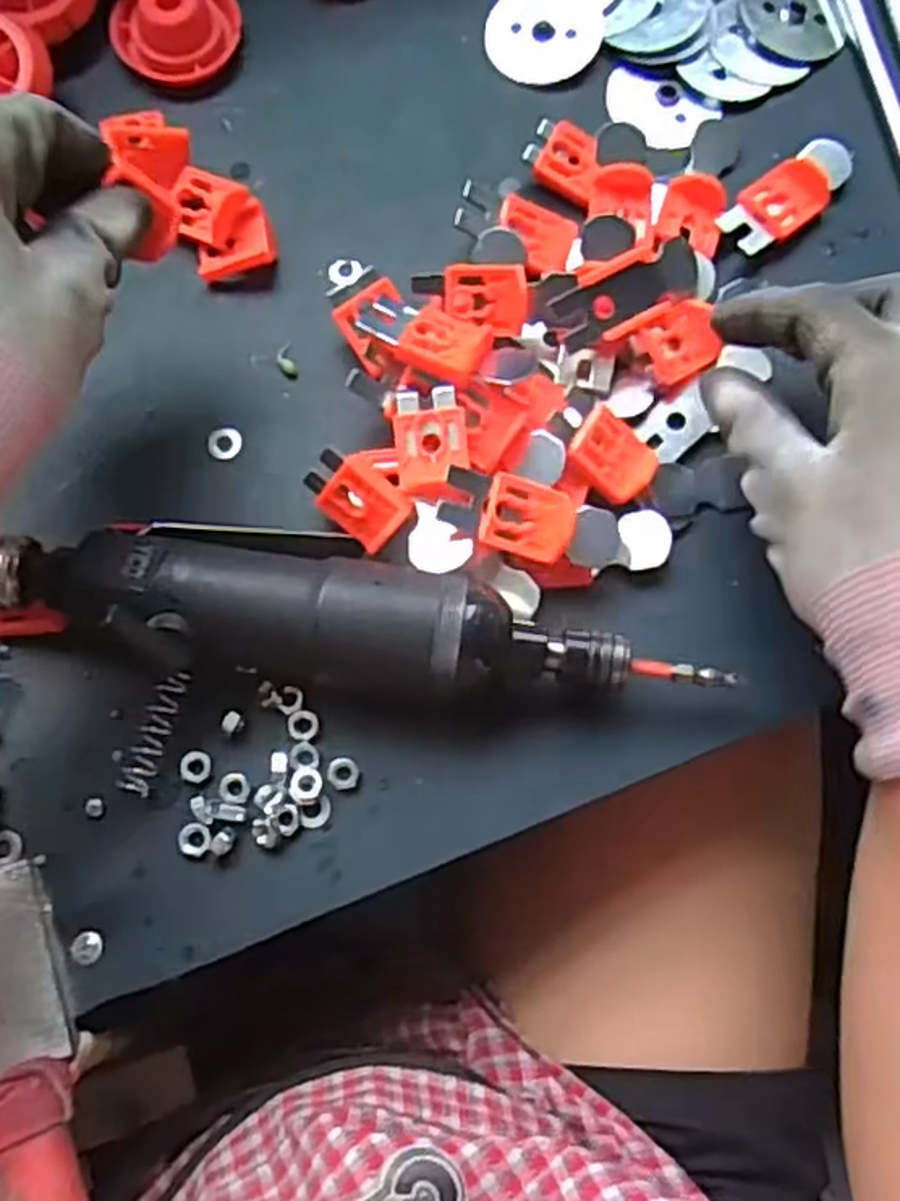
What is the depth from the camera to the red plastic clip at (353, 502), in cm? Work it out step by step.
Edge pixels: (324, 451), (405, 524)
Real span across the view: about 3.7 cm
Span in the image = sqrt((405 - 324)^2 + (524 - 451)^2) = 109 px
Focal length: about 940 px
Depth = focal length * real span / span in the image = 940 * 3.7 / 109 = 31.9 cm
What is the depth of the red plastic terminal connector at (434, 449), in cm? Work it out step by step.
Edge pixels: (437, 387), (436, 499)
Real span across the view: about 3.8 cm
Span in the image = sqrt((437 - 436)^2 + (499 - 387)^2) = 112 px
Depth = focal length * real span / span in the image = 940 * 3.8 / 112 = 31.9 cm
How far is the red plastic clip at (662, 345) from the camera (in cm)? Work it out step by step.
Edge pixels: (616, 354), (712, 306)
Real span across the view: about 3.9 cm
Span in the image = sqrt((712 - 616)^2 + (354 - 306)^2) = 107 px
Depth = focal length * real span / span in the image = 940 * 3.9 / 107 = 34.3 cm
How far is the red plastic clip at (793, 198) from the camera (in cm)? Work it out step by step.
Edge pixels: (722, 233), (842, 143)
Real span across the view: about 5.8 cm
Span in the image = sqrt((842 - 722)^2 + (233 - 143)^2) = 150 px
Depth = focal length * real span / span in the image = 940 * 5.8 / 150 = 36.3 cm
